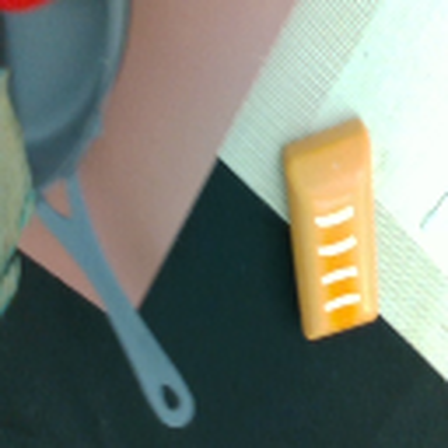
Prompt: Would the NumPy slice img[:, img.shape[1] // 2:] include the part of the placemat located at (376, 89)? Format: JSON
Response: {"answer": "yes"}

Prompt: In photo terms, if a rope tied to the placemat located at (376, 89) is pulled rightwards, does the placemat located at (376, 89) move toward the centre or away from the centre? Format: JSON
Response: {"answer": "away from the centre"}

